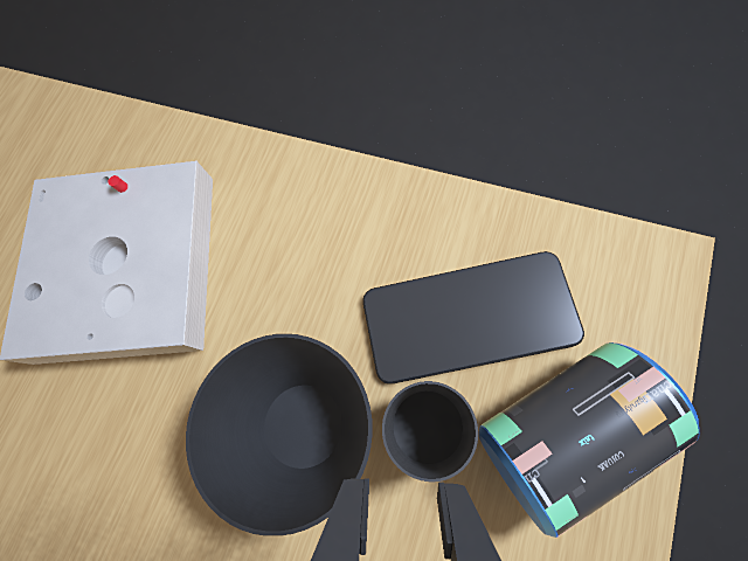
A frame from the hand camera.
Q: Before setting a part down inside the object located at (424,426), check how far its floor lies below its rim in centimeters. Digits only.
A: 6.8
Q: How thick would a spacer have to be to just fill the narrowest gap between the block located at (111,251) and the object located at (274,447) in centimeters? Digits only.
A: 5.3
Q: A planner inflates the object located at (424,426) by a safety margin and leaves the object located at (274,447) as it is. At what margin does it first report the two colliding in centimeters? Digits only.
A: 0.6
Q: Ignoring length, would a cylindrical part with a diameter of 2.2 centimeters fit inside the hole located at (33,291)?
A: No
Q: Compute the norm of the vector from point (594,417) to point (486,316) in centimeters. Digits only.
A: 10.8
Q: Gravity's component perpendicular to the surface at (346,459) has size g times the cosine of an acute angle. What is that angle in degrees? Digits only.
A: 64
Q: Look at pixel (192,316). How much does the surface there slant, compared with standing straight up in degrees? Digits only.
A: 0
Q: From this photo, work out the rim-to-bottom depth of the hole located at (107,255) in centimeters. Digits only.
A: 1.6
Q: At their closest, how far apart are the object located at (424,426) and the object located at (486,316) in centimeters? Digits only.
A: 0.8
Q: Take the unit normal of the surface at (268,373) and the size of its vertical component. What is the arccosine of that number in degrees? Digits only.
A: 63
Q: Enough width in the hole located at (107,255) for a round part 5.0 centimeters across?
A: No
